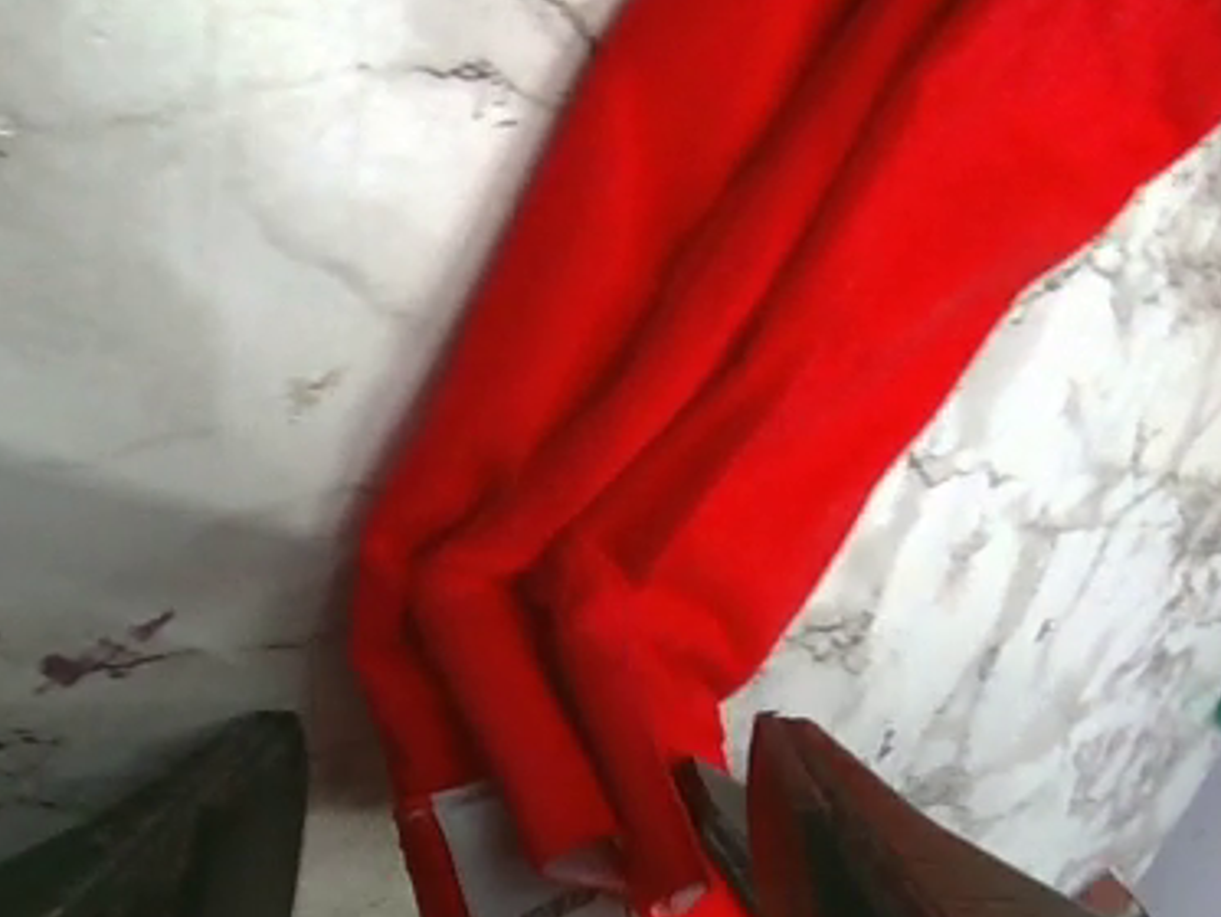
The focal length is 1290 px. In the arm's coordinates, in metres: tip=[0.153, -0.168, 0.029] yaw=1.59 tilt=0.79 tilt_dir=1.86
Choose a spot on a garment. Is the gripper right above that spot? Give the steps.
Garment: pixel (944, 11)
Where the gripper would land: (522, 744)
Offset right in the picture ≈ 0.070 m
Offset up in the picture ≈ 0.068 m
Picture right, in the arm's axes = (cos(yaw), sin(yaw)) = (cos(1.59), sin(1.59)) = (-0.019, 1.000)
Picture up, in the arm's axes = (-sin(yaw), cos(yaw)) = (-1.000, -0.019)
Move = offset right × picture right + offset up × picture up = 0.070 × (-0.019, 1.000) + 0.068 × (-1.000, -0.019) = (-0.069, 0.069) m
Goal = tip + move = (0.153, -0.168) + (-0.069, 0.069) = (0.084, -0.099) m
Length of the move = √((-0.069)² + 0.069²) = 0.098 m
Lined up (within 0.02 m)? 0.098 ≥ 0.02, so no
